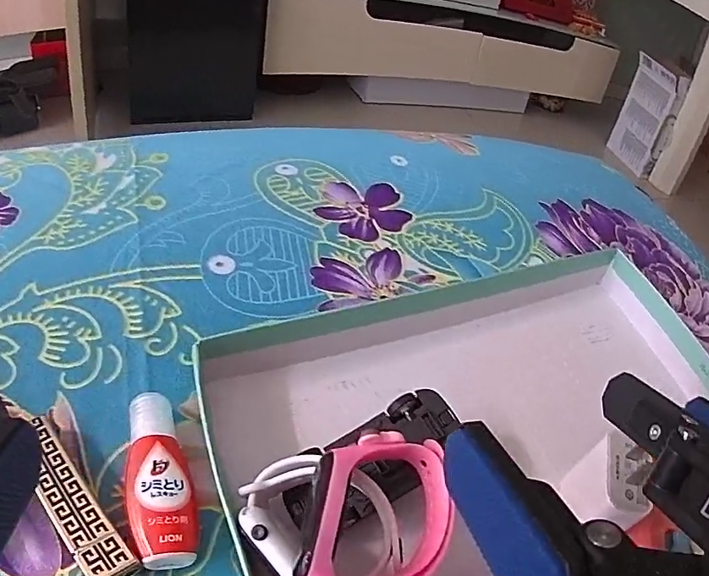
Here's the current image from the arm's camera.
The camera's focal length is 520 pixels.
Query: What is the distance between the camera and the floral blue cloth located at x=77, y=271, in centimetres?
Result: 25.6 cm
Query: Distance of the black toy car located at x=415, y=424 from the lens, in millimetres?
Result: 200 mm
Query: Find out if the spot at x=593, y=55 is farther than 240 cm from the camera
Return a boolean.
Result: false
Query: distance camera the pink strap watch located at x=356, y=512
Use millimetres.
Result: 184 mm
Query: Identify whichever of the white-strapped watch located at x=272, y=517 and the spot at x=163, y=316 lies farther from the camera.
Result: the spot at x=163, y=316
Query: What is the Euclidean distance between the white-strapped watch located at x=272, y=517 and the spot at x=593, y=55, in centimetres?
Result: 189.4 cm
